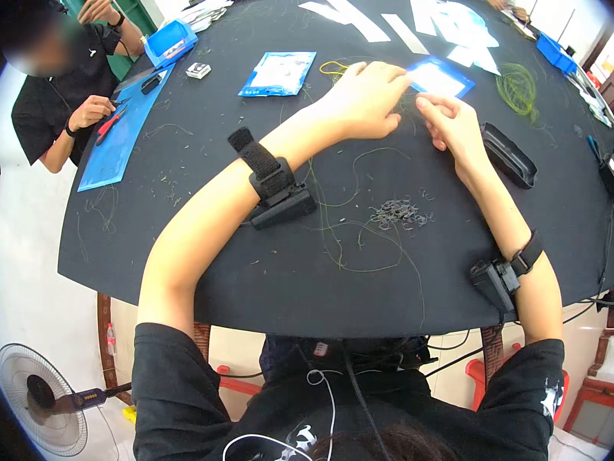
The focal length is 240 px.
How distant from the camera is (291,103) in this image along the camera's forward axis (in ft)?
1.002

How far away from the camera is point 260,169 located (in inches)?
7.42

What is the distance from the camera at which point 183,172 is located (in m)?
0.308

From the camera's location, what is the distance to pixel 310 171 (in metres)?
0.274

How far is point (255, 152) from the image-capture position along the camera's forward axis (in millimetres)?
191

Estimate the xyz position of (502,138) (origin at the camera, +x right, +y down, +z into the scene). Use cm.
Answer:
(28.8, -14.0, 23.9)

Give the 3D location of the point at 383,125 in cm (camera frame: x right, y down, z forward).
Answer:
(7.8, -11.0, 21.9)

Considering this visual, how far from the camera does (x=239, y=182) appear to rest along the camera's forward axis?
187 millimetres

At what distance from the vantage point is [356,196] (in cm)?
26.0

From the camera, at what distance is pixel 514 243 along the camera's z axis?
0.175 metres

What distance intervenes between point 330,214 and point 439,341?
962 millimetres

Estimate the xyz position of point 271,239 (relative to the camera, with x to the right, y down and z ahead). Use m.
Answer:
(-0.039, 0.010, 0.262)

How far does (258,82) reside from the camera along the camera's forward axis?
33.1cm
